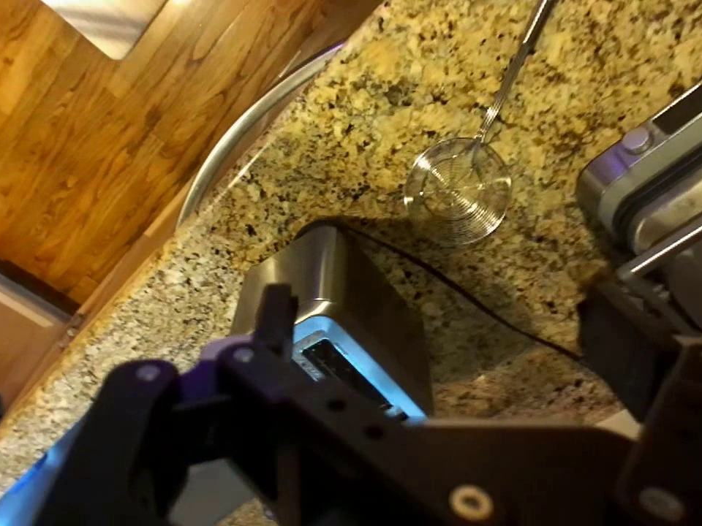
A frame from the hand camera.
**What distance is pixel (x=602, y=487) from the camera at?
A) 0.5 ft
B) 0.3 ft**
B

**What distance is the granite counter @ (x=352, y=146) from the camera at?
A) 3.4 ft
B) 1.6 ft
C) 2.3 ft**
C

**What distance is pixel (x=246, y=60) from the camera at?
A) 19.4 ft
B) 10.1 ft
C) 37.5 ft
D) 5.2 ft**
D

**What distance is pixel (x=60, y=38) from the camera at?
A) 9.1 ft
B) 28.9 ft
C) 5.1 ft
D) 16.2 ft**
C

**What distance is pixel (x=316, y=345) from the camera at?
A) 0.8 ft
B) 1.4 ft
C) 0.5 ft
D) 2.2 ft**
D

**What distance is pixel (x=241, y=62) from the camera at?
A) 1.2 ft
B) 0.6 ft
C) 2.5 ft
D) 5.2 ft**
D

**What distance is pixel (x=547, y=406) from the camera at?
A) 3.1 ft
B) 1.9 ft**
A

